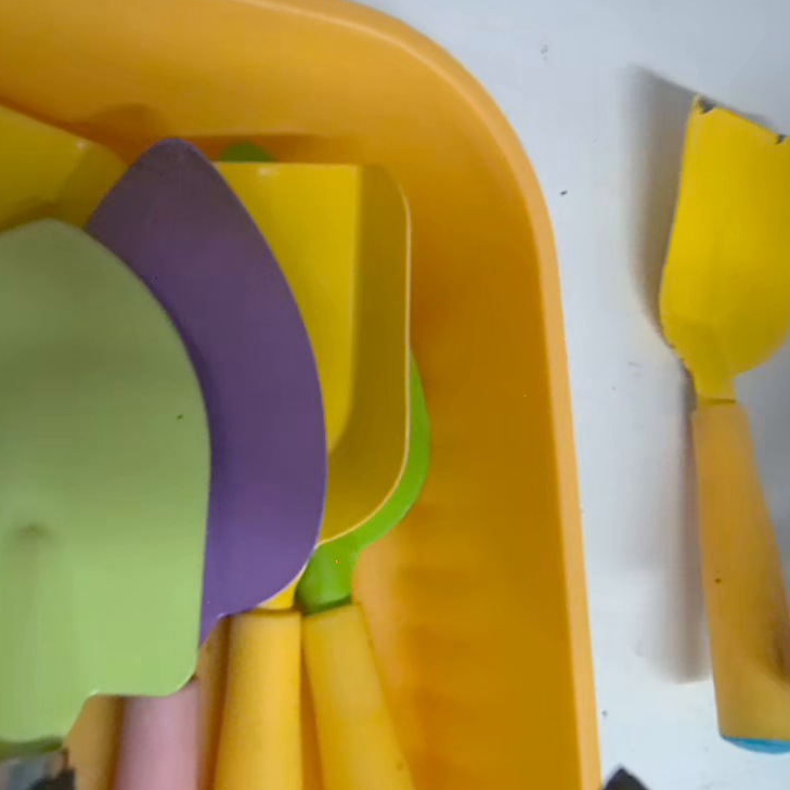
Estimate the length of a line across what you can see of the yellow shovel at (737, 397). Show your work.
Actual span ≈ 19.4 cm
Opposite edges: (731, 740), (743, 118)
Span in the image = √((743 - 731)² + (740 - 118)²) = 622 px
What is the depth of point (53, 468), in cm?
15.5
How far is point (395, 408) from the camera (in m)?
0.169
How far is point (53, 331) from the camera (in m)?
0.154
